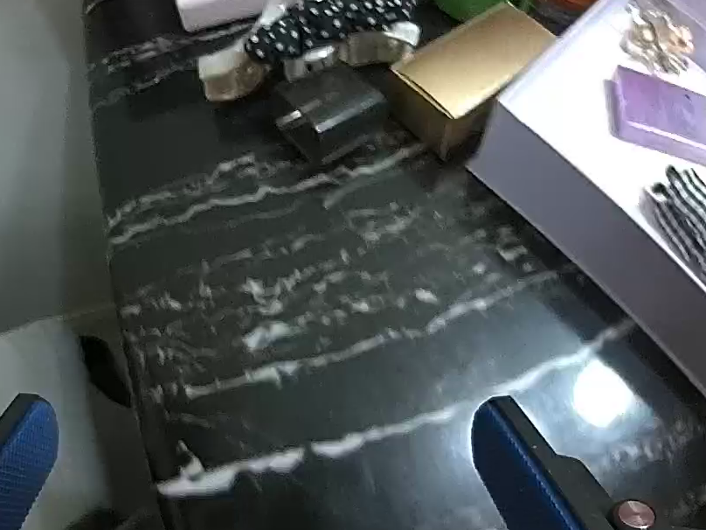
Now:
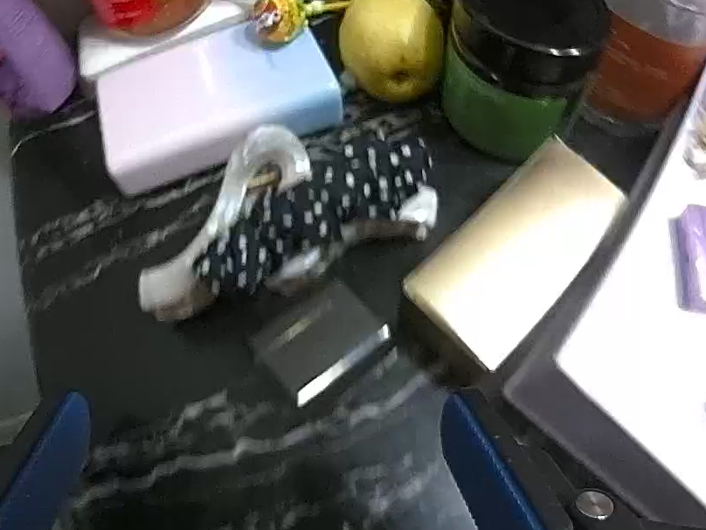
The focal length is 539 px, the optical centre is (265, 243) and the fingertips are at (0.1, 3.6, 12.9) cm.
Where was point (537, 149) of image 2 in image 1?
[494, 7]
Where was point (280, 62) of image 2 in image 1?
out of view
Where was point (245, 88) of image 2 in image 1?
out of view
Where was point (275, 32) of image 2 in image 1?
out of view
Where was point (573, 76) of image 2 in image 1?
out of view
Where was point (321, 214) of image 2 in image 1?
[337, 11]
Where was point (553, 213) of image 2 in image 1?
[505, 40]
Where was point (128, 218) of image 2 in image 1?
[184, 46]
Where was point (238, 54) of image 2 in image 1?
out of view
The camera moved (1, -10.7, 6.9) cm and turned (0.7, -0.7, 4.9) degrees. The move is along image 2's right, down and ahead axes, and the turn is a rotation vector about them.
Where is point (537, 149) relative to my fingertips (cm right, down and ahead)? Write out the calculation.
Match in image 1: (494, 7)
Lens distortion: too large to triangulate
Estimated depth ≈ 20.6 cm
Right of the camera ≈ 11.6 cm
Down from the camera ≈ -4.0 cm
Offset = (right, down, depth) - fingertips = (11.6, -4.0, 20.6) - (0.1, 3.6, 12.9) = (11.5, -7.6, 7.7) cm
Would the fingertips close on that exact spot? no
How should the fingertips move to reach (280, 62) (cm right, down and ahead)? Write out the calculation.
Match in image 1: out of view, so can't triangulate
Estimated depth ≈ 25.1 cm
Right of the camera ≈ 0.7 cm
Down from the camera ≈ -8.8 cm
Offset = (right, down, depth) - fingertips = (0.7, -8.8, 25.1) - (0.1, 3.6, 12.9) = (0.6, -12.4, 12.2) cm
Would the fingertips close on that exact spot? no
